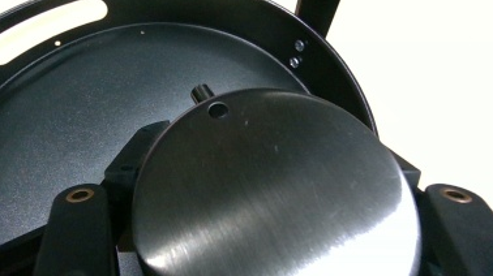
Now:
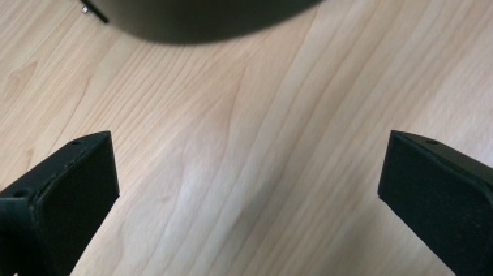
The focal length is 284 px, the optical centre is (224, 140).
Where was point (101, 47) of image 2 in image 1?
out of view
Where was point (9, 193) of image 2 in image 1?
on the gripper
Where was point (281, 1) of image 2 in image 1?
out of view
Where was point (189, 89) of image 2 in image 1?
out of view
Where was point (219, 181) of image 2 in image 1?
out of view
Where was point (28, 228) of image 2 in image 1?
on the gripper
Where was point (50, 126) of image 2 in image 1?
out of view
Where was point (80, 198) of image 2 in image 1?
on the gripper
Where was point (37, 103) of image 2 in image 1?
out of view
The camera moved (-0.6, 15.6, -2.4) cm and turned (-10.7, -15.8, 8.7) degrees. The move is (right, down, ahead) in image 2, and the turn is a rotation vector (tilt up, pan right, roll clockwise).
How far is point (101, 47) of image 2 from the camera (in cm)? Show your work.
Match in image 1: out of view, so can't triangulate
Depth by eye ≈ 20.3 cm
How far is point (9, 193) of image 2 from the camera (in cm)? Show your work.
Match in image 1: it moves with the camera, so can't triangulate
Depth by eye ≈ 5.8 cm
